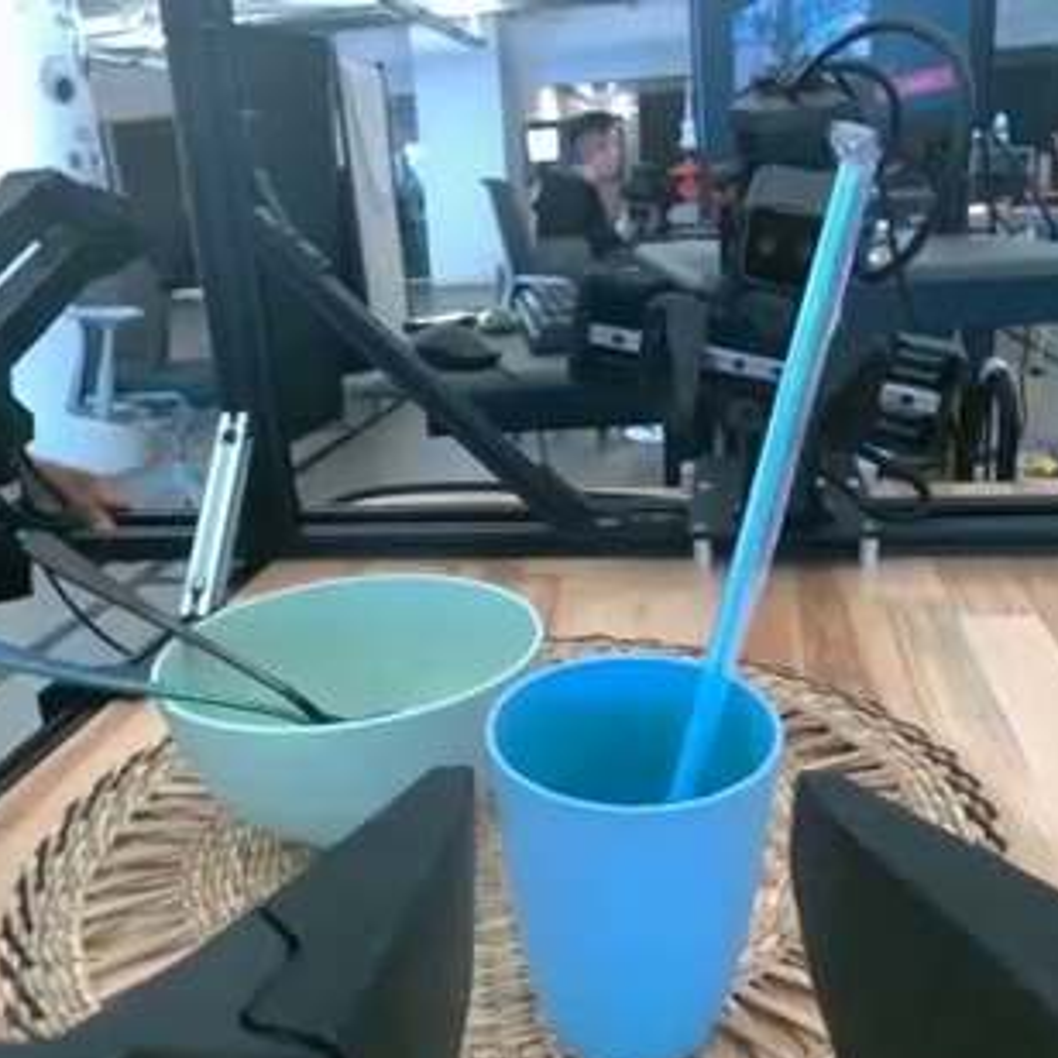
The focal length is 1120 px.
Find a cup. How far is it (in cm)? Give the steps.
Pixel: (633, 863)
Edges: (506, 863), (760, 863)
Size in pixels = 760 - 506 = 254 px
Physical size ≈ 6.6 cm
Depth = focal length * physical size / size in pixels = 1120 * 6.6 / 254 = 29.1 cm
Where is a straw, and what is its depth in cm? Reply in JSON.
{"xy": [729, 630], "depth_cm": 29.2}
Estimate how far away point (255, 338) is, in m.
0.758
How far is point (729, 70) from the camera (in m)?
1.376
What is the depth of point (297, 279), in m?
0.745
